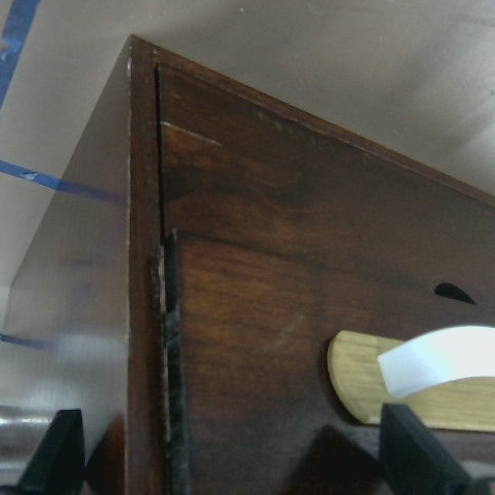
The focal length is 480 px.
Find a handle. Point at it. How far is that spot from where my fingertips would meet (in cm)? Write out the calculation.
Where the fingertips would meet: pixel (227, 419), depth ≈ 16.0 cm
Handle: pixel (458, 360), depth ≈ 16.5 cm
Ahead = object depth - fingertip depth = 16.5 - 16.0 = 0.5 cm
Right of the fingertips ≈ 8.0 cm
Down from the fingertips ≈ -1.9 cm
Total distance = √(ahead² + right² + down²) = √(0.5² + 8.0² + (-1.9)²) = 8.2 cm
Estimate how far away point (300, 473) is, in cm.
13.5
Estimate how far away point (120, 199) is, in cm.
16.8
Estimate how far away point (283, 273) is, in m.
0.176
